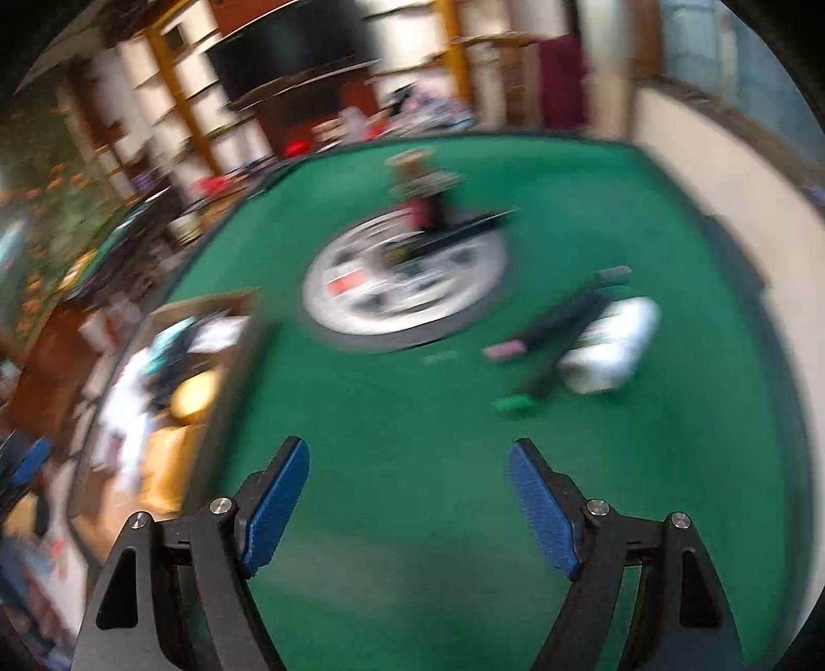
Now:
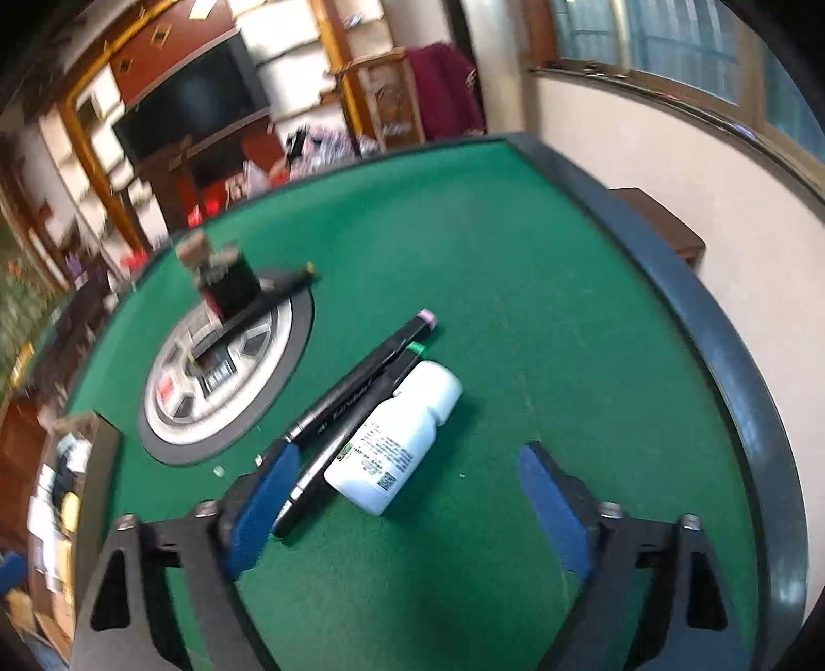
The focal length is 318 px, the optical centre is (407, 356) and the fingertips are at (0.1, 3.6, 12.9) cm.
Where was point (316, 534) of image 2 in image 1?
[546, 413]
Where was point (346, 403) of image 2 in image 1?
[573, 318]
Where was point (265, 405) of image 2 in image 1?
[491, 307]
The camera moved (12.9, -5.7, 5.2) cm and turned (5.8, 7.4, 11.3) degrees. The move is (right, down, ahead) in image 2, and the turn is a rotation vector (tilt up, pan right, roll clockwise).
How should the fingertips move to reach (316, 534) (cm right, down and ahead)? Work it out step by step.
Same point in image 1: (546, 413)
Lens distortion: too large to triangulate
Depth by eye ≈ 15.2 cm
Right of the camera ≈ -5.1 cm
Down from the camera ≈ 9.9 cm
From the fingertips = (right, down, depth) - fingertips = (-5.1, 9.9, 15.2) - (0.1, 3.6, 12.9) = (-5.2, 6.3, 2.3) cm
Would closing now pinch that exact spot? no
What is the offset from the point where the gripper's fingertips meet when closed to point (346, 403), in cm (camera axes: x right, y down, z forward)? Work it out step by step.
Same point in image 1: (573, 318)
Lens distortion: too large to triangulate
Depth by eye ≈ 18.9 cm
Right of the camera = (x - centre x) × depth / focal length = (346 - 407) × 18.9 / 318 = -3.6 cm
Down from the camera = (y - centre y) × depth / focal length = (403 - 356) × 18.9 / 318 = 2.8 cm
From the fingertips = (right, down, depth) - fingertips = (-3.6, 2.8, 18.9) - (0.1, 3.6, 12.9) = (-3.7, -0.8, 6.0) cm
Would closing now pinch that exact spot? no
